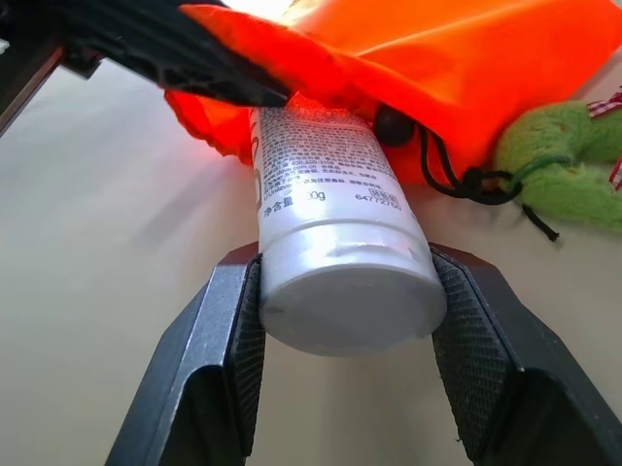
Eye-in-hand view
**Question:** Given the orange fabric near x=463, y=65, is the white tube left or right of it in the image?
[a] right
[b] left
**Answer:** b

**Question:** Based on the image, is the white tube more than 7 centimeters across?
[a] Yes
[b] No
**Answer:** b

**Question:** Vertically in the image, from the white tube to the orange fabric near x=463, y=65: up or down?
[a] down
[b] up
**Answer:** b

